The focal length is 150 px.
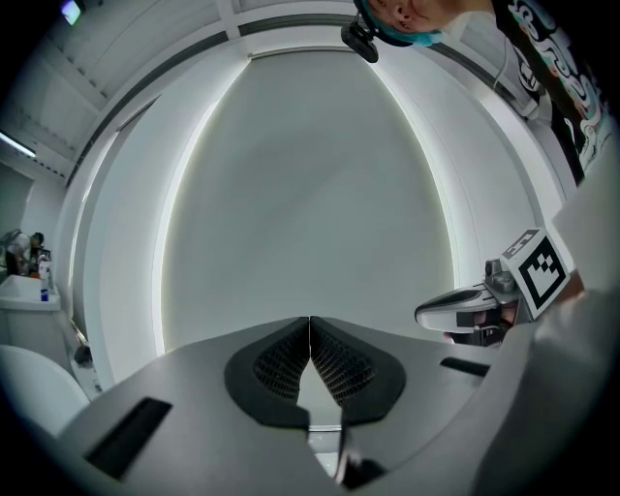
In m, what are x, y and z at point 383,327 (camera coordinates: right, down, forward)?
(0.162, 0.181, 0.284)

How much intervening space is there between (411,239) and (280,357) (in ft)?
1.148

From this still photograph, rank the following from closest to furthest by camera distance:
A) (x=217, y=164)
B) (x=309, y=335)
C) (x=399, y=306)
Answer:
1. (x=309, y=335)
2. (x=399, y=306)
3. (x=217, y=164)

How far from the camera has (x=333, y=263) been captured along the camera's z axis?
30.4 cm

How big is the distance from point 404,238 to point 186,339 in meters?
0.622

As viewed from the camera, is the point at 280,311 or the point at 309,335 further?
the point at 280,311

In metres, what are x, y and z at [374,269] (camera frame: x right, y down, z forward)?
(0.138, 0.049, 0.299)

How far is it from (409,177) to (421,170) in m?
0.064

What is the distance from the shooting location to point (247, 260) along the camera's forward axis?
312 mm

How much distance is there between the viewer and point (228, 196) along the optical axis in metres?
0.337

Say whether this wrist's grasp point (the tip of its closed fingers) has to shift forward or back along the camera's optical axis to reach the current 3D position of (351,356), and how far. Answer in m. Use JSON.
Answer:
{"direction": "back", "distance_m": 0.045}

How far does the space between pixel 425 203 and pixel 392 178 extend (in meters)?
0.108

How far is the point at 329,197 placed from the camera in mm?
324

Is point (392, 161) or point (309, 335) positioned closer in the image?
point (309, 335)

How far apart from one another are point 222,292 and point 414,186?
21.57 inches

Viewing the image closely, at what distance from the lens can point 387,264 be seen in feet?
0.979

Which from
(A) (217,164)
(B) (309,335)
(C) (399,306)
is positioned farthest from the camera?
(A) (217,164)

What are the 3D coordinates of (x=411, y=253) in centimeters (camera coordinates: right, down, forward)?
(23.1, 1.4, 29.8)

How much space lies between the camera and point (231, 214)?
1.078 ft

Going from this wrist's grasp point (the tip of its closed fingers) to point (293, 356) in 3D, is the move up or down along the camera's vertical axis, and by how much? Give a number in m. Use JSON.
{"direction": "down", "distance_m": 0.020}

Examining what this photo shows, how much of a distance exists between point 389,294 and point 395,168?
32.2cm

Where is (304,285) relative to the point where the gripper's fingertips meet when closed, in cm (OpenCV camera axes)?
(-2.0, 2.7, 19.1)

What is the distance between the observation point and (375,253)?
302mm

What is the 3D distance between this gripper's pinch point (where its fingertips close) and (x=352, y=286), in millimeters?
206

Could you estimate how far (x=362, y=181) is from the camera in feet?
1.072

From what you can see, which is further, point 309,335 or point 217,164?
point 217,164

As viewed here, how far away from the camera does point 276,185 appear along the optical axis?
334 mm
